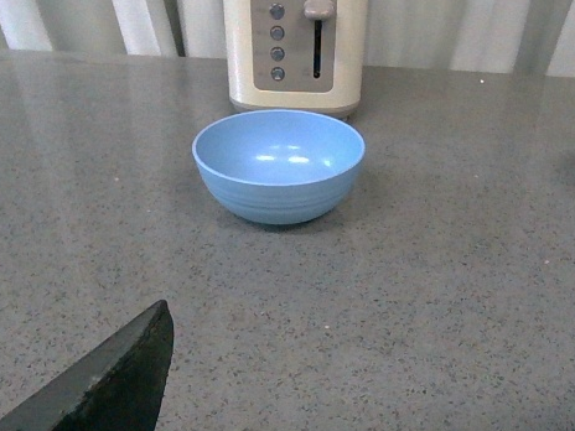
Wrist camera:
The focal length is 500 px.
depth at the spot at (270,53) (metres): 0.507
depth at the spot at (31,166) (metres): 0.483
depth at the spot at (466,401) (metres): 0.248
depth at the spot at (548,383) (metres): 0.256
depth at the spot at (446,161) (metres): 0.484
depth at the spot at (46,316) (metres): 0.310
